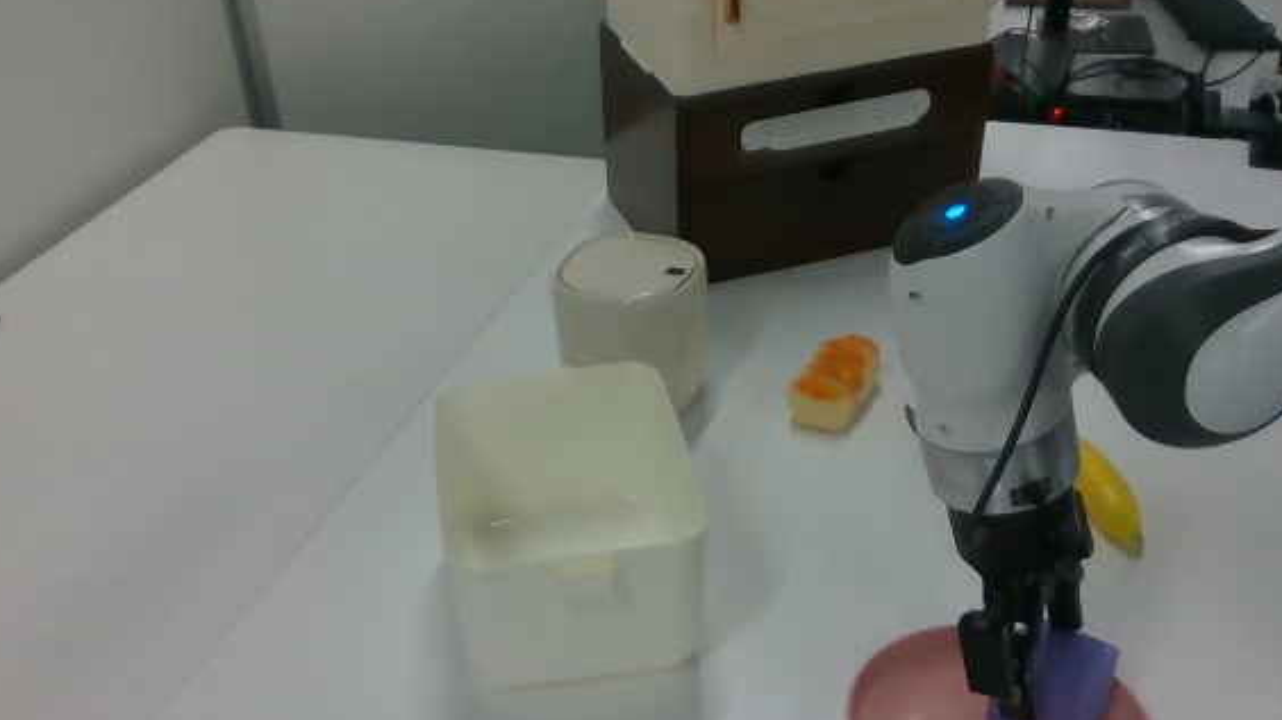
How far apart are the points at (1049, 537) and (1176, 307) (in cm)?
19.5
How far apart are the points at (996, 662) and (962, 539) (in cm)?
7.7
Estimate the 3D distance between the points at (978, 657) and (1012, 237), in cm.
27.1
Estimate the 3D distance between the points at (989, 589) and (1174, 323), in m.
0.238
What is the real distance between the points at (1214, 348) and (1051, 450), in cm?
13.7
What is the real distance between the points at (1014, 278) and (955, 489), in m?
0.141
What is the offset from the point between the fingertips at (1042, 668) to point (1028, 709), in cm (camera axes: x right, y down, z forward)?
-2.2, 2.1, -3.9
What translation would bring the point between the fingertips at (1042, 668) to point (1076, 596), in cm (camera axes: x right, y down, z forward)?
2.2, -4.9, -0.1
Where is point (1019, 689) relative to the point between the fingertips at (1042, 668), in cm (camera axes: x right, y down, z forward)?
-3.0, 0.6, -4.7
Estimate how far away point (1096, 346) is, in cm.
71.6
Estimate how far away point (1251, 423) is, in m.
0.678
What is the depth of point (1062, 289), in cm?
75.0
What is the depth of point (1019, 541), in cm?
81.8
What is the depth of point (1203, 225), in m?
0.717
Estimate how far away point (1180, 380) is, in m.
0.666
